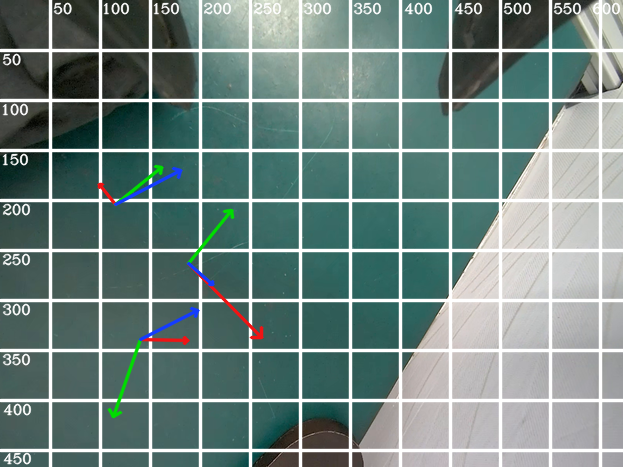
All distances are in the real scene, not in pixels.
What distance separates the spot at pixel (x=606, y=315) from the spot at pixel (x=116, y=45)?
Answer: 349 mm
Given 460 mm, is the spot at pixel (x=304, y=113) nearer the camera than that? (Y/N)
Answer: Y
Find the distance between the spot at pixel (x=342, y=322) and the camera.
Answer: 294 mm
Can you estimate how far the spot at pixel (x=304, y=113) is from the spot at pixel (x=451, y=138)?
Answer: 167 mm
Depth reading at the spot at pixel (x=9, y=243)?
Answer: 204 mm
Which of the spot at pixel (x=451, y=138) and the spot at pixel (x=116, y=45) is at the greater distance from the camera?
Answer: the spot at pixel (x=451, y=138)
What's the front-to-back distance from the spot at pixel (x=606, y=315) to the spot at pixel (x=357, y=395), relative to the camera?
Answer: 106 mm
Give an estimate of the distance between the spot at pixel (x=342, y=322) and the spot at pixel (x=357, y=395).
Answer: 99 mm
